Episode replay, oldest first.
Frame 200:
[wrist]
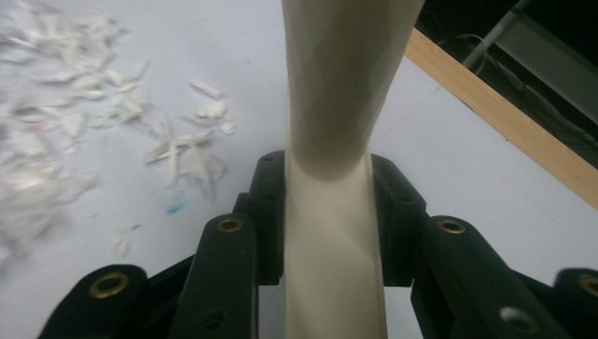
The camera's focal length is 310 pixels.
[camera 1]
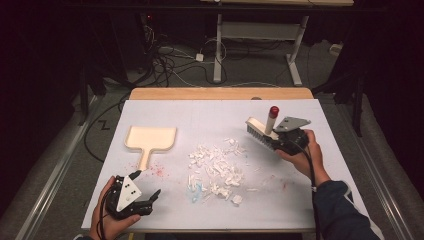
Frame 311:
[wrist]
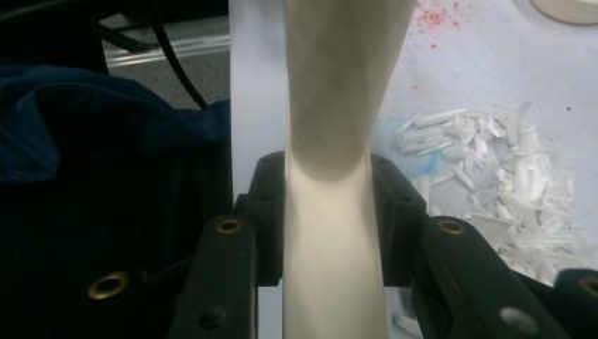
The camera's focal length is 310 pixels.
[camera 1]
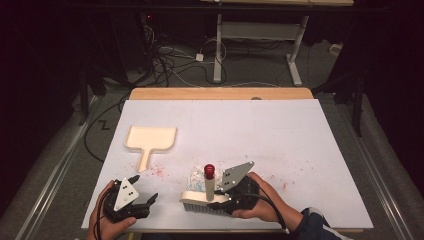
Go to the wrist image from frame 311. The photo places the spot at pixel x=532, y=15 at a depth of 239 millimetres.
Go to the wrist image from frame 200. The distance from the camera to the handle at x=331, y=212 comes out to 88 millimetres.
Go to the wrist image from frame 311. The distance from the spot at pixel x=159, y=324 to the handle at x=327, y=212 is 48 millimetres.
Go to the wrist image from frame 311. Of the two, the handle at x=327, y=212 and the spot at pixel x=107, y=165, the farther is the spot at pixel x=107, y=165.
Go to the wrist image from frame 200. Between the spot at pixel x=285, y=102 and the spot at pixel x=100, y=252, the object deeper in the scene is the spot at pixel x=285, y=102.
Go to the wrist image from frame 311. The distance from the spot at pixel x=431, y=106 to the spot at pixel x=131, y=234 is 226 millimetres.
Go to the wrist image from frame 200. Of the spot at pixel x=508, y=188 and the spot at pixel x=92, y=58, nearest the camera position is the spot at pixel x=92, y=58.
